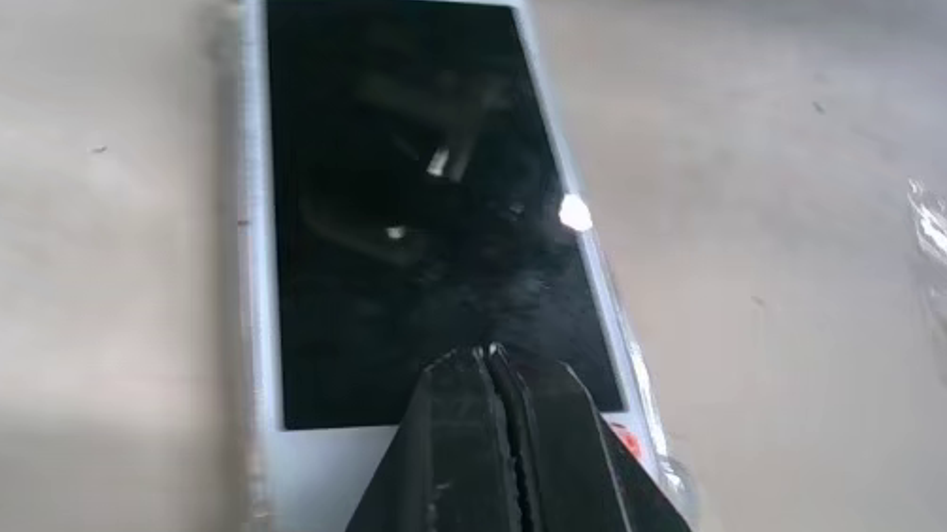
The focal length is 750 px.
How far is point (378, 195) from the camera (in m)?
0.118
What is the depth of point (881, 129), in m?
0.174
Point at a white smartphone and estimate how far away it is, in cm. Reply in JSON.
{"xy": [415, 210], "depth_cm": 11.9}
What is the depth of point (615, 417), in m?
0.109
